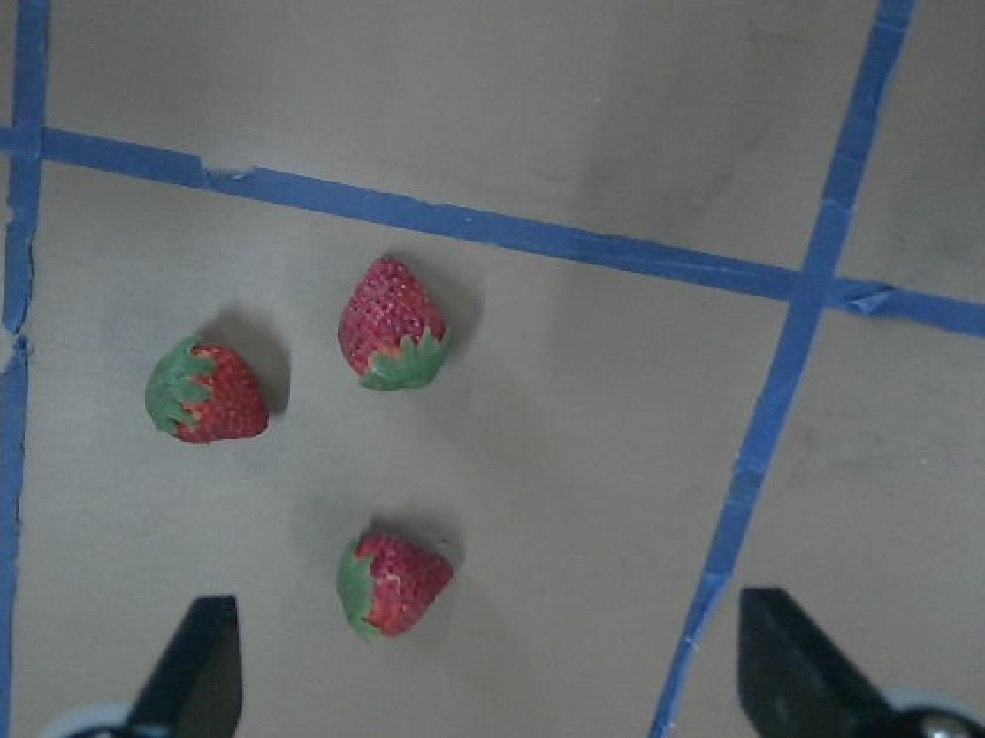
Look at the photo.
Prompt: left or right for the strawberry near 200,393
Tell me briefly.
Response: I'd say left.

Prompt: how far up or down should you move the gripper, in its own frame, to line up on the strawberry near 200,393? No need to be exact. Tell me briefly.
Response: Jog 0.03 meters up.

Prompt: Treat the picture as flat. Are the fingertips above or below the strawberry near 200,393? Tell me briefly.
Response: The fingertips appear below the strawberry near 200,393 in the picture.

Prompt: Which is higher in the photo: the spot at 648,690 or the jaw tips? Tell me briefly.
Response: In the photo, the jaw tips appear higher than the spot at 648,690.

